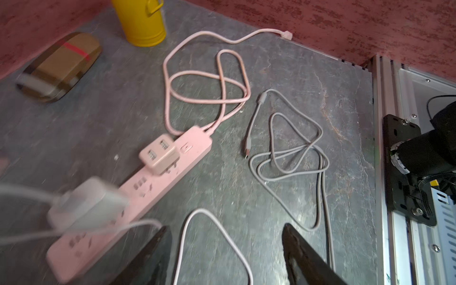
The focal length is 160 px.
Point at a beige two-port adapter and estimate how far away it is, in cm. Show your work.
Pixel: (159, 154)
Endpoints: (151, 143), (170, 166)
Apparent size = √((170 - 151)² + (166 - 143)²) = 30 px
Real size ≈ 4.0 cm
Distance from the camera = focal length · real size / apparent size = 160 · 4.0 / 30 = 21.3 cm
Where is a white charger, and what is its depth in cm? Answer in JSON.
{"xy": [86, 205], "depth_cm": 15.2}
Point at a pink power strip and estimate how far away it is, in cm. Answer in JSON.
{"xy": [138, 192], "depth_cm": 21.5}
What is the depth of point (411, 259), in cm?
23.9
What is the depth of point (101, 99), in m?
0.304
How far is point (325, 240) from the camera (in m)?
0.239
